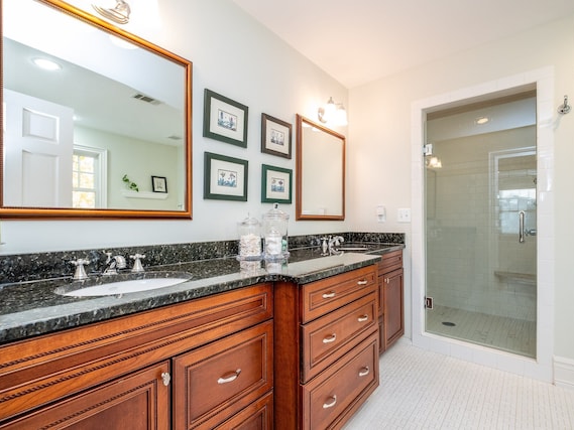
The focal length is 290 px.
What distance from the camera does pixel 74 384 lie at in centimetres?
73

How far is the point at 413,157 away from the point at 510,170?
1.01m

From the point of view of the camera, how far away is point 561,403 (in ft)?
5.80

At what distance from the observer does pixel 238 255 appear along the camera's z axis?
5.97 feet

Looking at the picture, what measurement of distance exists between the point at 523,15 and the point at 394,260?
193 cm

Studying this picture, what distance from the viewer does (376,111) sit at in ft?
9.45

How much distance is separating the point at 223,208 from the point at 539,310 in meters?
2.31

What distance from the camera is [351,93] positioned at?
3.06 metres

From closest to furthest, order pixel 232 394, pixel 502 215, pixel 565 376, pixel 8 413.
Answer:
pixel 8 413
pixel 232 394
pixel 565 376
pixel 502 215

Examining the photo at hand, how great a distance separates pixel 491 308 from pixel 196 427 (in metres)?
3.20

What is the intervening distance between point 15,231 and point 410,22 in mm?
2528

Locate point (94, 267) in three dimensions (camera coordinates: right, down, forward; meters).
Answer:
(-0.82, 0.22, 1.26)

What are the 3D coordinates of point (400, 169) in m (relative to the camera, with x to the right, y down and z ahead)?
(1.05, -0.42, 2.70)

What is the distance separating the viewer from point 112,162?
4.44ft

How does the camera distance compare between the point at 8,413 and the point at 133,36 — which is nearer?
the point at 8,413

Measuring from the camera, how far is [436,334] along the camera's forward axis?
257cm

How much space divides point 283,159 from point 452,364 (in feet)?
6.79

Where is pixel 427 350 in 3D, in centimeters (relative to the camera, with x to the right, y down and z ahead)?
(120, 117, 251)

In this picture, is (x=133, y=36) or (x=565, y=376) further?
(x=565, y=376)

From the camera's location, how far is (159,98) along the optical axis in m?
1.52

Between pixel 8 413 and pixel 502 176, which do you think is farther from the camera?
pixel 502 176

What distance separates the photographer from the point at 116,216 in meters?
1.35

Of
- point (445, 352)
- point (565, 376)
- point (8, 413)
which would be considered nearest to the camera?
point (8, 413)
